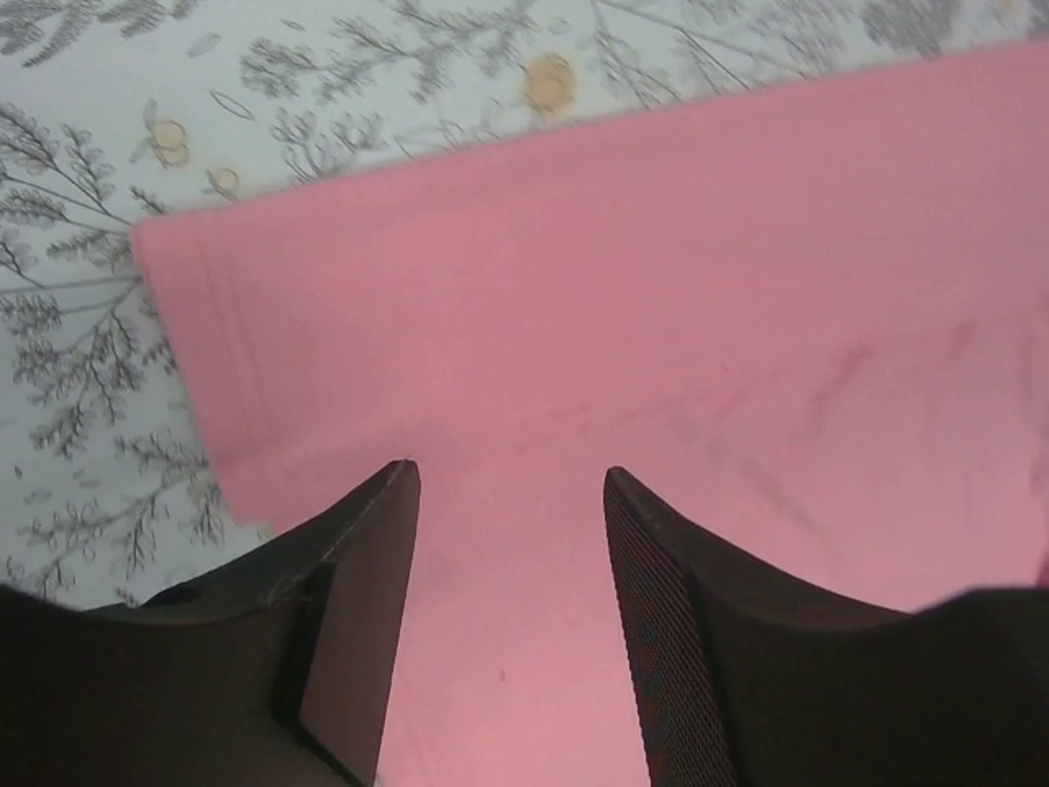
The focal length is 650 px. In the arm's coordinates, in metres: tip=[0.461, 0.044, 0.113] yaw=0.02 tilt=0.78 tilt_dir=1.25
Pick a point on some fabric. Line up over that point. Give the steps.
Fabric: pixel (771, 302)
Spot straight below the gripper: (427, 410)
Error right in the image ~ 0.149 m
Error up in the image ~ 0.040 m
Image right, in the arm's axes = (cos(yaw), sin(yaw)) = (cos(0.02), sin(0.02)) = (1.000, 0.020)
Image up, in the arm's axes = (-sin(yaw), cos(yaw)) = (-0.020, 1.000)
Move = error right * image right + error up * image up = 0.149 * (1.000, 0.020) + 0.040 * (-0.020, 1.000) = (0.148, 0.043) m
Goal = tip + move = (0.461, 0.044) + (0.148, 0.043) = (0.609, 0.087) m
Length of the move = sqrt(0.148**2 + 0.043**2) = 0.154 m
Lined up before the move (within 0.02 m)? 0.154 >= 0.02, so no
